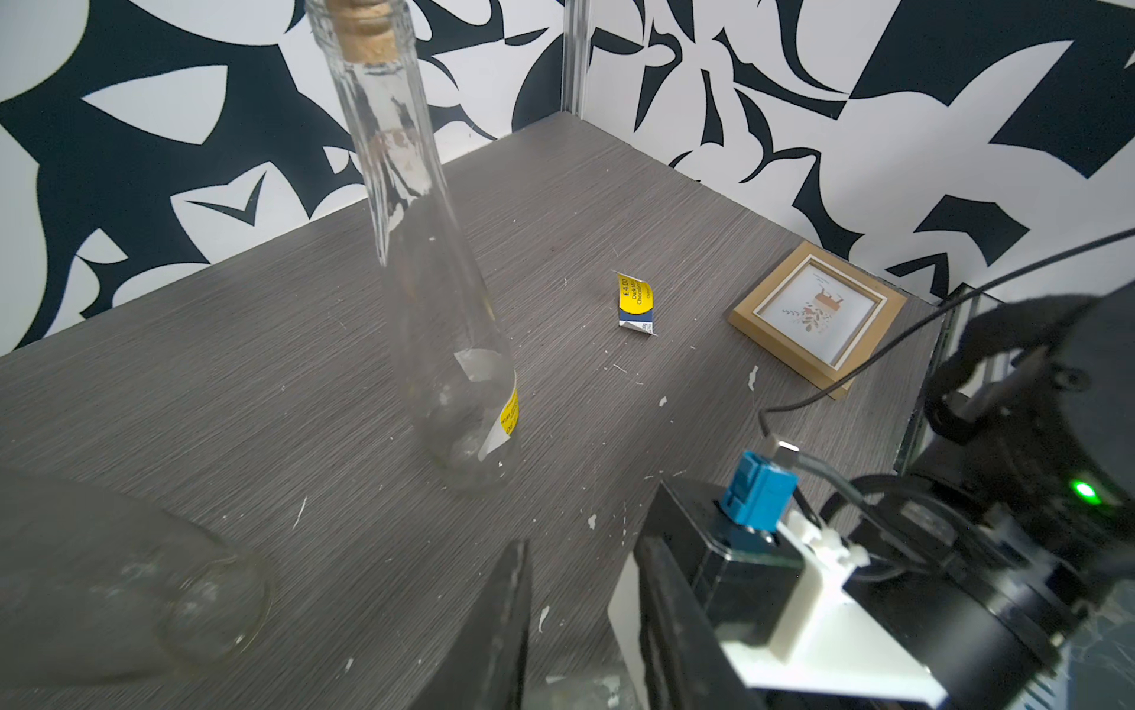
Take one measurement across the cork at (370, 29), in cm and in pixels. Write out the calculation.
Physical span ≈ 1.7 cm
Endpoints: (335, 33), (393, 27)
Apparent span = √((393 - 335)² + (33 - 27)²) = 58 px
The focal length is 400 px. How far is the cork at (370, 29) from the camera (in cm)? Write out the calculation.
Depth = focal length × physical span / apparent span = 400 × 1.7 / 58 = 11.7 cm
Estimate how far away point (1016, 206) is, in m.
0.494
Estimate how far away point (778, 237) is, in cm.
60.5
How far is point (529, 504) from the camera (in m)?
0.346
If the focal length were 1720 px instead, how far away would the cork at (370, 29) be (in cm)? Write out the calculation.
Depth = focal length × physical span / apparent span = 1720 × 1.7 / 58 = 50.4 cm
